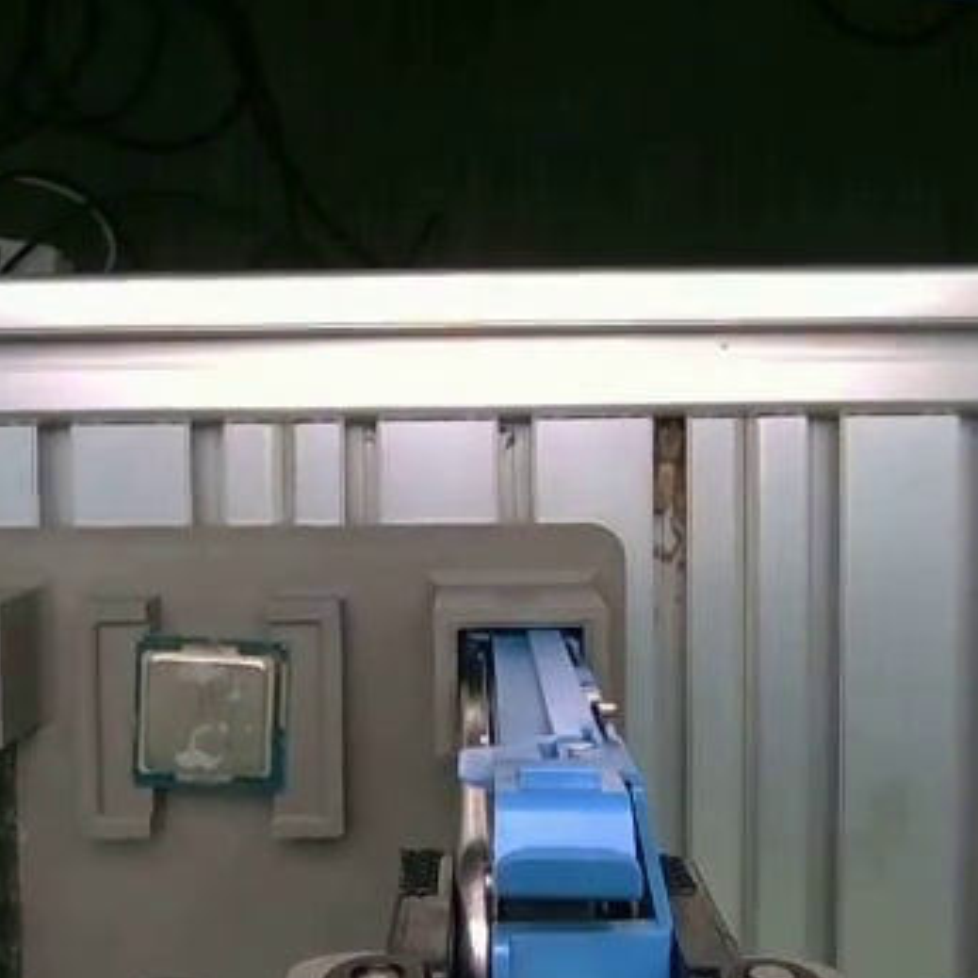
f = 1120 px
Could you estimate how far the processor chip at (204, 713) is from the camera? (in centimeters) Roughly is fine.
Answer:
27 cm.
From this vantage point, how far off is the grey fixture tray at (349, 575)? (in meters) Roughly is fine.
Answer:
0.28 m.
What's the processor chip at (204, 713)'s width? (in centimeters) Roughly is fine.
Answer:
4 cm.
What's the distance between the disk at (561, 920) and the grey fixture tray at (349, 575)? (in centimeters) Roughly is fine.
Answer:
16 cm.
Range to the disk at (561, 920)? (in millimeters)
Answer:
129 mm.
